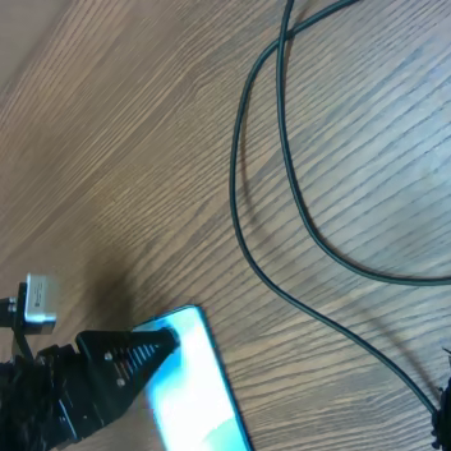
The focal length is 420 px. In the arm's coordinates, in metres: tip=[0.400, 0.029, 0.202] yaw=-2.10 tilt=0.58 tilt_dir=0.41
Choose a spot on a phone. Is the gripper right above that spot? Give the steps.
Phone: pixel (188, 391)
Spot straight below the gripper: (398, 252)
Gap right in the picture ≈ -0.173 m
Gap up in the picture ≈ -0.138 m
Picture right, in the arm's axes = (cos(yaw), sin(yaw)) = (cos(-2.10), sin(-2.10)) = (-0.505, -0.863)
Picture up, in the arm's axes = (-sin(yaw), cos(yaw)) = (0.863, -0.505)
Move = gap right × picture right + gap up × picture up = -0.173 × (-0.505, -0.863) + (-0.138) × (0.863, -0.505) = (-0.032, 0.219) m
Goal = tip + move = (0.400, 0.029) + (-0.032, 0.219) = (0.368, 0.248) m
Length of the move = √((-0.032)² + 0.219²) = 0.221 m
Lined up (within 0.02 m)? 0.221 ≥ 0.02, so no
